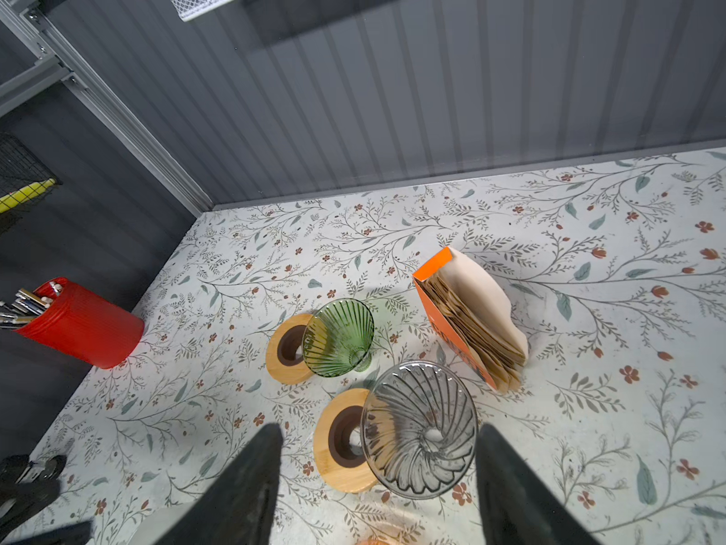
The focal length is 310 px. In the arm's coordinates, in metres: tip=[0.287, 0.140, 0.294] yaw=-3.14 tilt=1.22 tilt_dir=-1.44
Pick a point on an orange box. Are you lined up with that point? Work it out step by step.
Orange box: pixel (443, 258)
Going straight down, the gripper lands at: (469, 518)
Error right in the image ~ 0.024 m (measured in the arm's xy plane; from this camera angle, the point appears left of the landing spot)
Error up in the image ~ 0.208 m
Image right, in the arm's axes = (cos(yaw), sin(yaw)) = (cos(-3.14), sin(-3.14)) = (-1.000, -0.002)
Image up, in the arm's axes = (-sin(yaw), cos(yaw)) = (0.002, -1.000)
Move = error right * image right + error up * image up = 0.024 * (-1.000, -0.002) + 0.208 * (0.002, -1.000) = (-0.024, -0.208) m
New position = tip + move = (0.287, 0.140) + (-0.024, -0.208) = (0.263, -0.068) m
Distance to move = sqrt((-0.024)**2 + (-0.208)**2) = 0.209 m
Lined up (within 0.02 m)? 0.209 >= 0.02, so no
